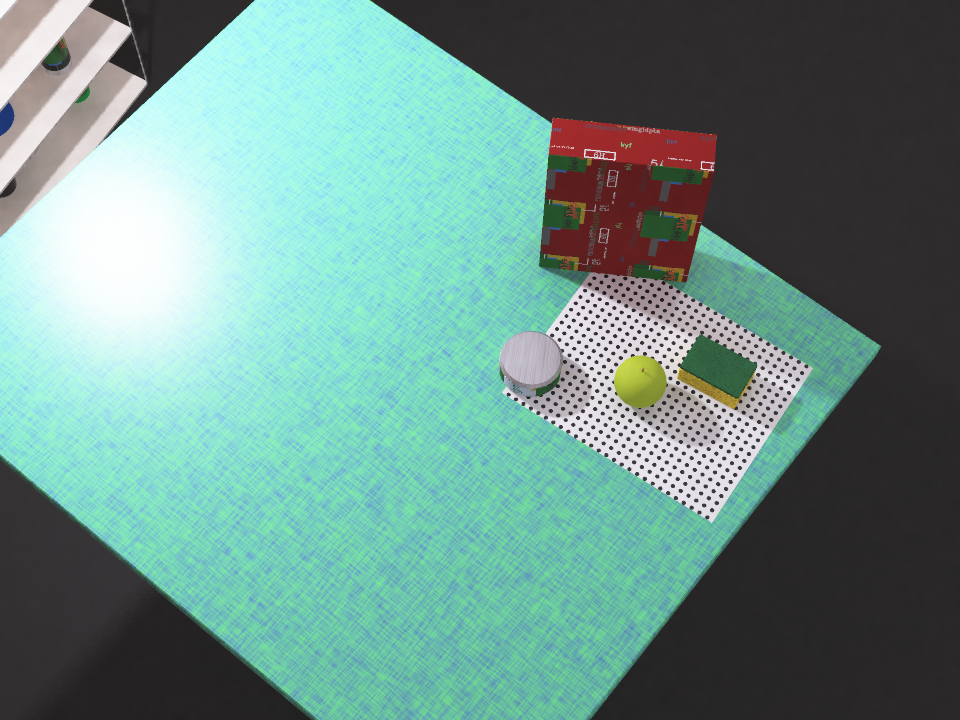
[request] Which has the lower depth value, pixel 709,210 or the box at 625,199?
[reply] Should be the box at 625,199.
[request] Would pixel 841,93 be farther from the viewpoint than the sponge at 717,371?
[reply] yes
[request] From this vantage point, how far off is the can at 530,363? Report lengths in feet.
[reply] Looks like 7.3 feet.
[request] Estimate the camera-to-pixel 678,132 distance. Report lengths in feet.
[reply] It's about 6.9 feet away.
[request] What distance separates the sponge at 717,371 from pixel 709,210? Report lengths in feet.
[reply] Just about 3.8 feet.
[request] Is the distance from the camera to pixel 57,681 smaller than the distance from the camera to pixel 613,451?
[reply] no
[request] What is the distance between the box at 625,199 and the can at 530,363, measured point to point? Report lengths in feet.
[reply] Straight line: 0.8 feet.
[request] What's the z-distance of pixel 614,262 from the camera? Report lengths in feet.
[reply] It's 7.6 feet away.
